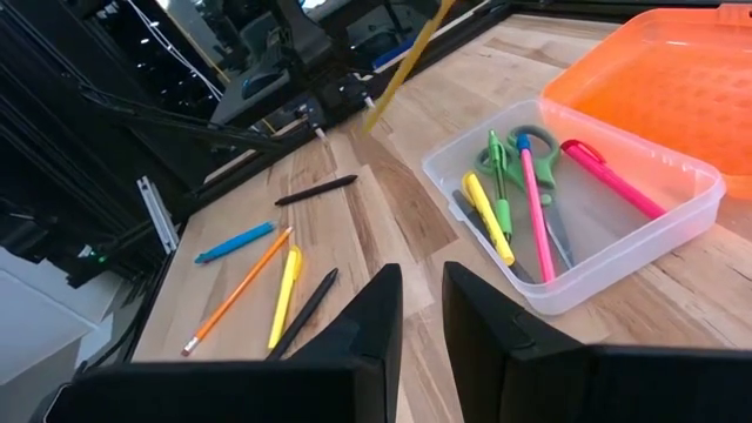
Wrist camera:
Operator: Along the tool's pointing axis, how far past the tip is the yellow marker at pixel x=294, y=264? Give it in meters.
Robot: 0.273 meters in the pointing direction.
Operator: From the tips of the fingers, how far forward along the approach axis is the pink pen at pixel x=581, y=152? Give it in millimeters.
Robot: I'd say 216 millimeters.
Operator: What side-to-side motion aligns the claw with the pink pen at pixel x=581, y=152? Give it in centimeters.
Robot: 15.4 centimeters to the right to line up with the pink pen at pixel x=581, y=152.
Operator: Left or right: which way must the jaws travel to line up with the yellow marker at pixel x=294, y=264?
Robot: Hmm, left.
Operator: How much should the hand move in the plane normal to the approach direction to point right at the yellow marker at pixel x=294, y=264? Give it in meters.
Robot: To line the gripper up with the yellow marker at pixel x=294, y=264 in its own frame, it should move 0.108 meters to the left and 0.144 meters down.
